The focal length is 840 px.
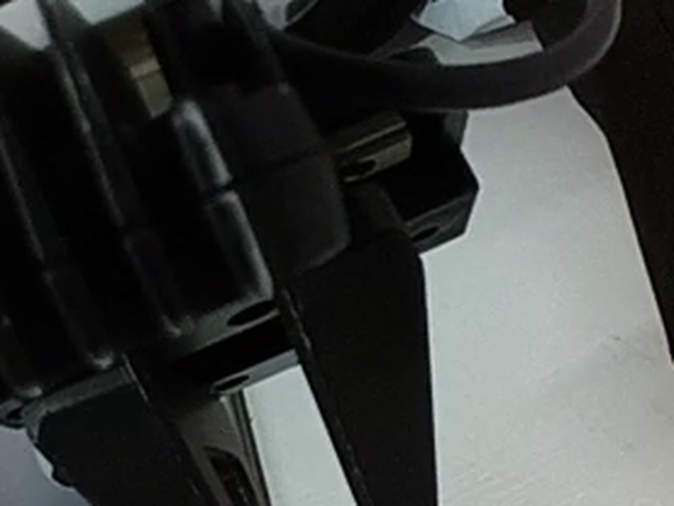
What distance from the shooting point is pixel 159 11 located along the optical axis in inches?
2.37

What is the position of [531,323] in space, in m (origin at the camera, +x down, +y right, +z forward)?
(0.038, 0.105, 0.447)

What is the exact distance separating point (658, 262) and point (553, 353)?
3.10 inches

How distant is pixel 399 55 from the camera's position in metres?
0.583

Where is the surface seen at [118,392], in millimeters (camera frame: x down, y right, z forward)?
(20, -32, 119)

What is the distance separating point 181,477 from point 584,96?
382 millimetres

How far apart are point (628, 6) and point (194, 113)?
1.410ft

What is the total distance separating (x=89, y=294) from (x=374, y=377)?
3.10 inches

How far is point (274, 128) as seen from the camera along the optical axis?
0.052 meters

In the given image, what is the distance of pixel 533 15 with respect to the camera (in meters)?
0.463

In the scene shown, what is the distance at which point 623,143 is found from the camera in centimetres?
41.0

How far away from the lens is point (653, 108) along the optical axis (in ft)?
1.346

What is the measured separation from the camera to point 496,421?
431mm

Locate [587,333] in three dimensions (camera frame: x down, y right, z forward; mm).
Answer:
(42, 132, 430)

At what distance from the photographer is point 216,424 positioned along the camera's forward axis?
156 millimetres

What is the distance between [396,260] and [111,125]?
0.261ft

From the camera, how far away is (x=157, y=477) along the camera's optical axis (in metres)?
0.120
